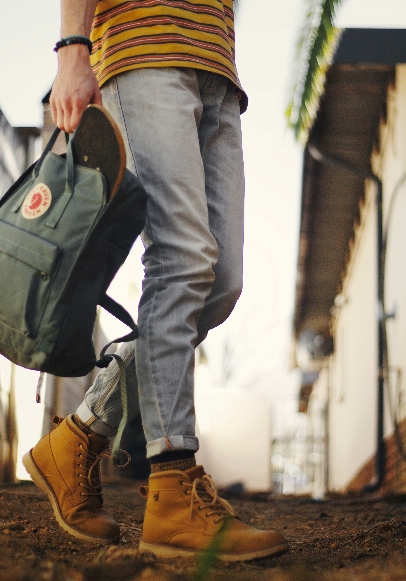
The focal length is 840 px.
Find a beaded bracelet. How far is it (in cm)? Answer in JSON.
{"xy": [74, 41], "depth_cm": 171.0}
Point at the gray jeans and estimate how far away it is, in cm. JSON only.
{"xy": [176, 244], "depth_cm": 169.3}
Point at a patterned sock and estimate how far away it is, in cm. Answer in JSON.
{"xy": [173, 461], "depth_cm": 161.9}
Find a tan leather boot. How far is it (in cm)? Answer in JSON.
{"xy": [198, 520], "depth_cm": 157.7}
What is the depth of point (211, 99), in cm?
185.1
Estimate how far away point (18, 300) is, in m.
1.607
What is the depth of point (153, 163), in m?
1.717
